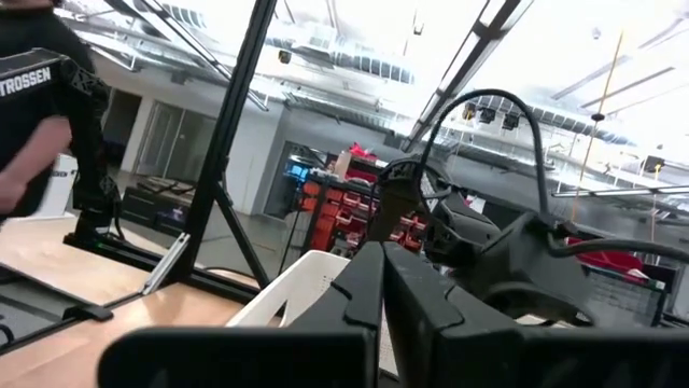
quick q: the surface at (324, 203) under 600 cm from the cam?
Yes.
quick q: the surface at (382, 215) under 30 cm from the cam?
No.
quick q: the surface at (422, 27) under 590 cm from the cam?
Yes.
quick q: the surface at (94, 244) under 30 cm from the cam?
No.
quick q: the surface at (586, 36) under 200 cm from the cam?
No.
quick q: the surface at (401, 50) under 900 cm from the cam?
Yes.
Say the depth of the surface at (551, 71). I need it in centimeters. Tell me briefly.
Its depth is about 320 cm.
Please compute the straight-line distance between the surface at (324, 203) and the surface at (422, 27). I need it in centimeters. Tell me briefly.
Close to 199 cm.
